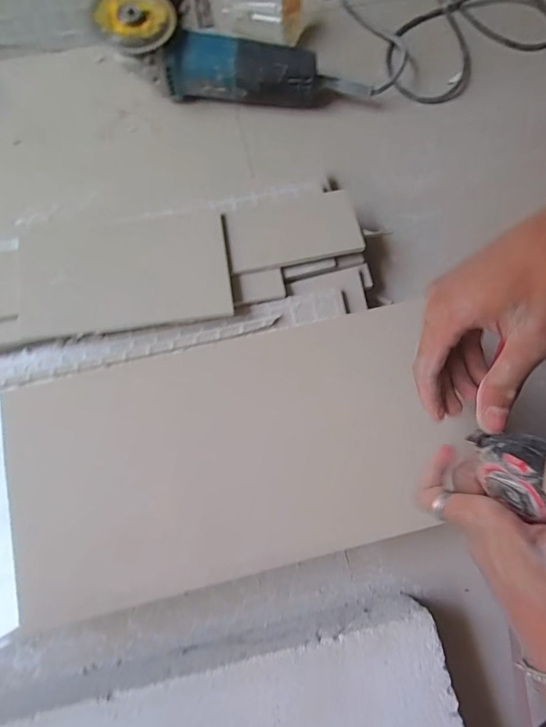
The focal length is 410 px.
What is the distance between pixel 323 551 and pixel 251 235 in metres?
0.325

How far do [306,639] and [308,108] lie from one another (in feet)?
2.036

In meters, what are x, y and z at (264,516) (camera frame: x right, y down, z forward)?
(-0.007, 0.134, 0.350)

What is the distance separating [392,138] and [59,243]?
17.30 inches

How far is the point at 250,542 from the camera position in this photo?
341mm

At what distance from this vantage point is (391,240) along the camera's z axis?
52.3 centimetres

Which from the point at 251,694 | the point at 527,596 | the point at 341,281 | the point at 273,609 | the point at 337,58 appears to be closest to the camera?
the point at 527,596

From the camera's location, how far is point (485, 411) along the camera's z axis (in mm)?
265

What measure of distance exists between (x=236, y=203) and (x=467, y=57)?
1.343ft

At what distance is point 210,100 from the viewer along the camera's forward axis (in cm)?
56.6

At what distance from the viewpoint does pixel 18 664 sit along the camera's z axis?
0.387 m

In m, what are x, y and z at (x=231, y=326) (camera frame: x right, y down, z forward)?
(-0.043, -0.038, 0.431)

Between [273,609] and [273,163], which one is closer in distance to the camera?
[273,609]

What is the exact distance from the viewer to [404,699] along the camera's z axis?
32.0 cm

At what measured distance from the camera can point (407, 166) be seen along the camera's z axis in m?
0.558

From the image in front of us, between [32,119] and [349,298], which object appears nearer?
[349,298]

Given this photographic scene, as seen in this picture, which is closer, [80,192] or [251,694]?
[251,694]

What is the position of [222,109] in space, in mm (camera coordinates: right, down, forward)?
(-67, -340, 575)

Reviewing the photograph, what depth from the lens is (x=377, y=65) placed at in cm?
59.7

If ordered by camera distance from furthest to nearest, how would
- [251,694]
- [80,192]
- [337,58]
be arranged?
[337,58] > [80,192] > [251,694]

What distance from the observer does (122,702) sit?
318 mm

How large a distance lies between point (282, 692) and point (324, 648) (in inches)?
1.93

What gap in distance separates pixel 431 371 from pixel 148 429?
239mm
